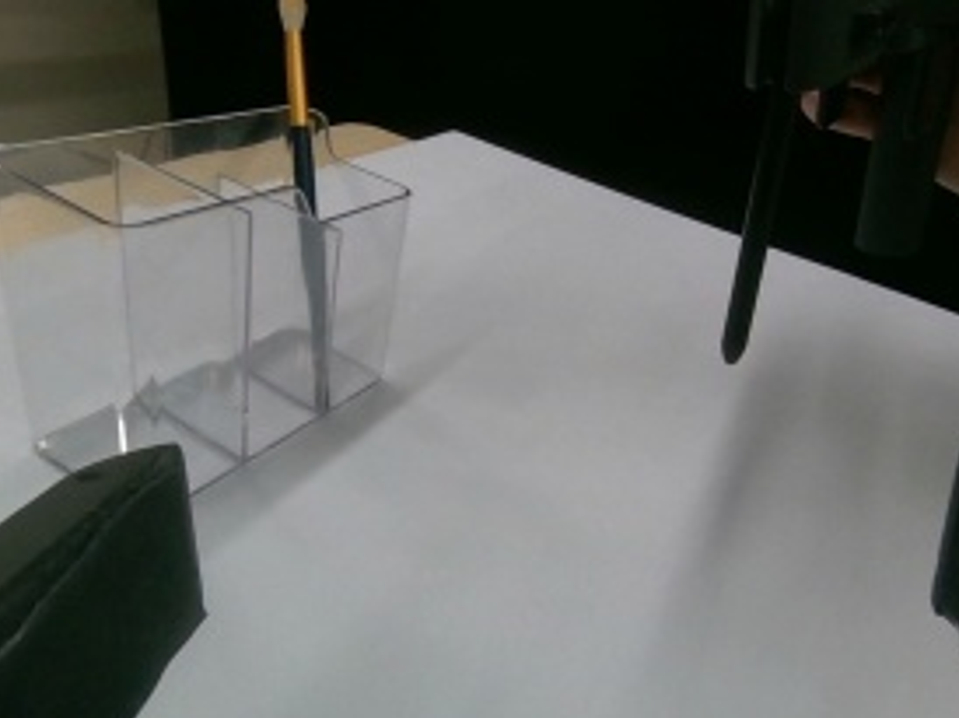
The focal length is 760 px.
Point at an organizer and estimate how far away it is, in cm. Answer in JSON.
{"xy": [197, 295], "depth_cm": 21.2}
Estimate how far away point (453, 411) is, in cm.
32.2
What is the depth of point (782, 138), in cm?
19.9
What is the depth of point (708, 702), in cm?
22.7
